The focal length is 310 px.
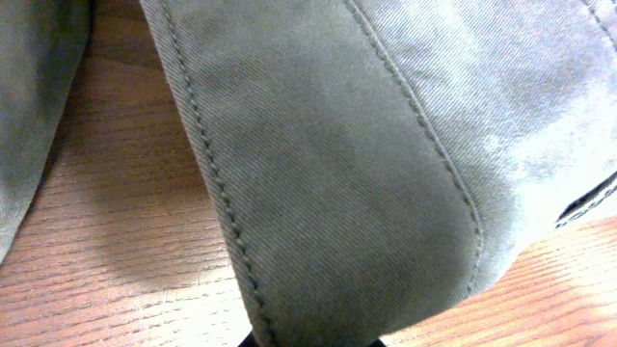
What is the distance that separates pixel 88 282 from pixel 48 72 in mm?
74

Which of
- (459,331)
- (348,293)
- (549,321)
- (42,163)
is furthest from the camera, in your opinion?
(549,321)

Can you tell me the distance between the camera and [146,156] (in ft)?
0.38

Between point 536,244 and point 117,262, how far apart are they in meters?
0.22

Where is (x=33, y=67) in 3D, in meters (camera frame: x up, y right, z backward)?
(0.030, -0.079, -0.088)

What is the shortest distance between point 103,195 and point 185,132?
3.7 centimetres

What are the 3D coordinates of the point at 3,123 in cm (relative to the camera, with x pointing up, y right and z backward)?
(1.3, -8.2, -8.2)

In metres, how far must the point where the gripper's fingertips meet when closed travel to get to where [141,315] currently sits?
0.07

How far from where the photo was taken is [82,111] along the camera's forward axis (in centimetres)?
10.8

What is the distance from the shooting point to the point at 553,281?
0.629 feet

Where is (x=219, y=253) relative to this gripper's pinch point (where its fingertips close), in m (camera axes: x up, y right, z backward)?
(0.001, -0.036, -0.033)

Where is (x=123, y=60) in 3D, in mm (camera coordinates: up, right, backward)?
(41, -66, -110)

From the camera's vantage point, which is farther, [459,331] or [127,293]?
[459,331]

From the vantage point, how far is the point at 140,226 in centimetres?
11.8

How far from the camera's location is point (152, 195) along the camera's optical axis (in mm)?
118

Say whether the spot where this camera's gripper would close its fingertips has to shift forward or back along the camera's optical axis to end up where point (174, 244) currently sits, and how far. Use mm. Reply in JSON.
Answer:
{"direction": "forward", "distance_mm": 27}

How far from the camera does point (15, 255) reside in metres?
0.11

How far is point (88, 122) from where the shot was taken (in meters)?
0.11

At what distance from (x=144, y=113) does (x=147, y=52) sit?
0.072ft

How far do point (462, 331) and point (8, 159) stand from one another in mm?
210

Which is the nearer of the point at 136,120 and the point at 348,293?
the point at 348,293

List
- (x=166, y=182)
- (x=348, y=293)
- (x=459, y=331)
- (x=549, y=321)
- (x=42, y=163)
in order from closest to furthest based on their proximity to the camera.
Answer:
1. (x=348, y=293)
2. (x=42, y=163)
3. (x=166, y=182)
4. (x=459, y=331)
5. (x=549, y=321)

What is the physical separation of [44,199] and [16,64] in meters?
0.05

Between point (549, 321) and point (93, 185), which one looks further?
point (549, 321)

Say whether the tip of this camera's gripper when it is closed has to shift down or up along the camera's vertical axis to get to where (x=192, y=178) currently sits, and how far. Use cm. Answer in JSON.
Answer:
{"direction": "up", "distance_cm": 3.2}

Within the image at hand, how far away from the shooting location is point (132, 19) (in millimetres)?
109

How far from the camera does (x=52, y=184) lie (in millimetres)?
108
